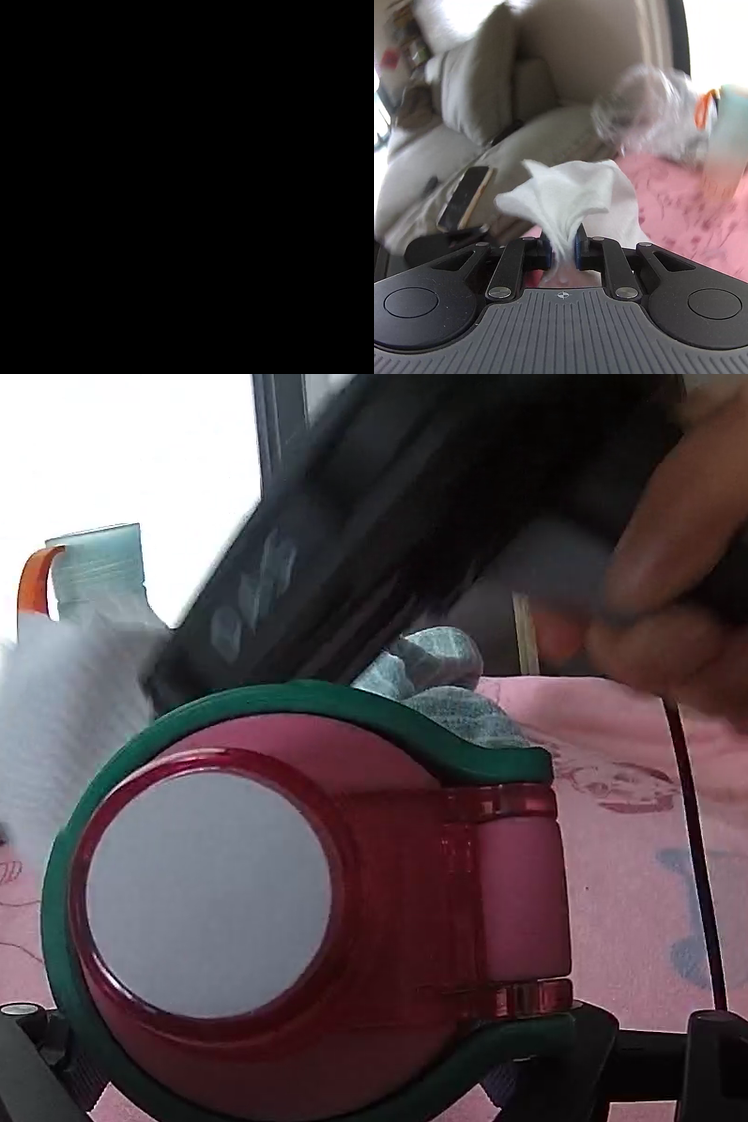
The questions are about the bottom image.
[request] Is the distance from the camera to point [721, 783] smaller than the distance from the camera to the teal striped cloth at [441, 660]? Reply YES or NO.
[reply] YES
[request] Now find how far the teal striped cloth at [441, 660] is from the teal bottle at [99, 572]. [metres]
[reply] About 0.25 m
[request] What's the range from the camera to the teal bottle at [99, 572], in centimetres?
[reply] About 33 cm
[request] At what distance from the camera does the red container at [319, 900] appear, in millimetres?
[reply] About 80 mm
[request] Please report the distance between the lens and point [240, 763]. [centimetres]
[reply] About 8 cm
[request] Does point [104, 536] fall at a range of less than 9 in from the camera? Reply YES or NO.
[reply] NO
